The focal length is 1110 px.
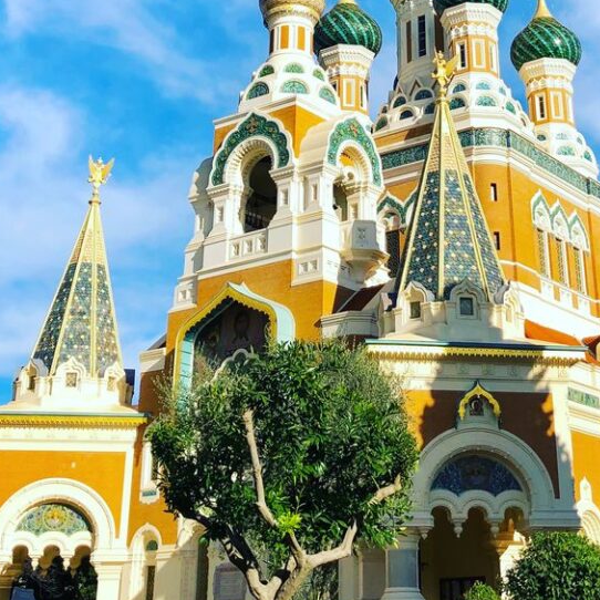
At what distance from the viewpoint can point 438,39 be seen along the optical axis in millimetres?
27220

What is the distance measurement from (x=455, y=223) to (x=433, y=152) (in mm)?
1727

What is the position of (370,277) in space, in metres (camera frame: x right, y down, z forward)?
(1.30, -0.42, 20.51)

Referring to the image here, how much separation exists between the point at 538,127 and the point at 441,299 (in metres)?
11.0

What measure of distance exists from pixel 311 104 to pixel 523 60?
8.77 metres

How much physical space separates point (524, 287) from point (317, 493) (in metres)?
12.6

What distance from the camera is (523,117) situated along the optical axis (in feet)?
81.8

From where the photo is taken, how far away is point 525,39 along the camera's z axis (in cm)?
2800

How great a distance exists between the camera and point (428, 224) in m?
18.6

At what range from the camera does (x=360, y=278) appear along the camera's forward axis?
20355mm

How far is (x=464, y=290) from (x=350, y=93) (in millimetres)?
11101

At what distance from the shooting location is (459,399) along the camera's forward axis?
16.8m

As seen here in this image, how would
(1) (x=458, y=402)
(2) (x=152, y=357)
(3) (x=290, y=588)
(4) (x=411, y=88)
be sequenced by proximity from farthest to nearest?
(4) (x=411, y=88) → (2) (x=152, y=357) → (1) (x=458, y=402) → (3) (x=290, y=588)

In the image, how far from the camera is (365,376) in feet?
49.1

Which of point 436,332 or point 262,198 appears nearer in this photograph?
point 436,332

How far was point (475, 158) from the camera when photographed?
2358cm

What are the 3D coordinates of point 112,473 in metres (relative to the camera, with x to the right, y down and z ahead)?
(-3.35, 3.09, 20.35)

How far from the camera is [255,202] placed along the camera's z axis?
2327cm

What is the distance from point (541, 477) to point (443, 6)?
44.7ft

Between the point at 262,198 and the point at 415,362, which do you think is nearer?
the point at 415,362

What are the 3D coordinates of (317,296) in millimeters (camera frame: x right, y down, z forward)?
(303, -72, 19390)

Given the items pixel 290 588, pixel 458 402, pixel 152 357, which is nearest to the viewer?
pixel 290 588

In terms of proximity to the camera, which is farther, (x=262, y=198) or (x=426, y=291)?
(x=262, y=198)
